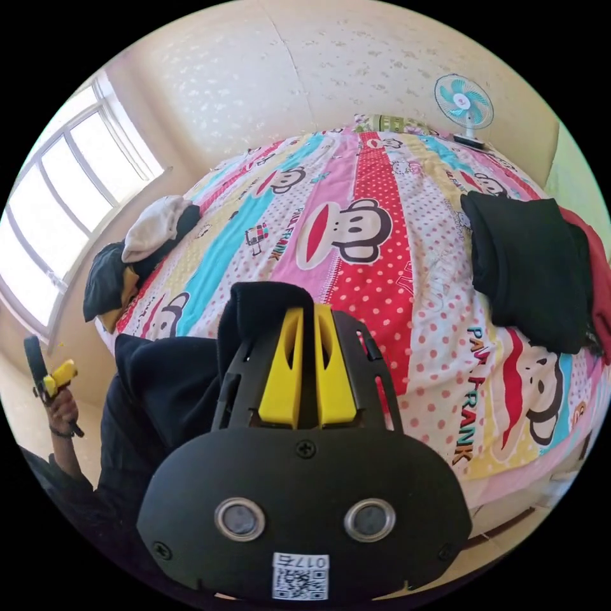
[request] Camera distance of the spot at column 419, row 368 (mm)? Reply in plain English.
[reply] The spot at column 419, row 368 lies at roughly 163 mm from the camera.
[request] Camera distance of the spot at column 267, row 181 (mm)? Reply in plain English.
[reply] The spot at column 267, row 181 lies at roughly 555 mm from the camera.
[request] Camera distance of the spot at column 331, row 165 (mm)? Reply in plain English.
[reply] The spot at column 331, row 165 lies at roughly 515 mm from the camera.
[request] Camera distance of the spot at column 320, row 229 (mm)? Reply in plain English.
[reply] The spot at column 320, row 229 lies at roughly 342 mm from the camera.
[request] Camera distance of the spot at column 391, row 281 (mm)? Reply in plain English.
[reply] The spot at column 391, row 281 lies at roughly 229 mm from the camera.
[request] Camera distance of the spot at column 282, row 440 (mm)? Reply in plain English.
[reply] The spot at column 282, row 440 lies at roughly 46 mm from the camera.
